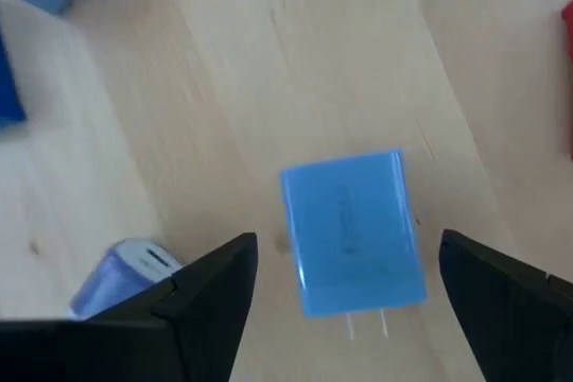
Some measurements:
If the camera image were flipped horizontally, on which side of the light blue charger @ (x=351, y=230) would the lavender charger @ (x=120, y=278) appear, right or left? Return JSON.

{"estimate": "right"}

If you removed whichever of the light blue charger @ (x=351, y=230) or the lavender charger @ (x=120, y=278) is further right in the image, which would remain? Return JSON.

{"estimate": "the lavender charger"}

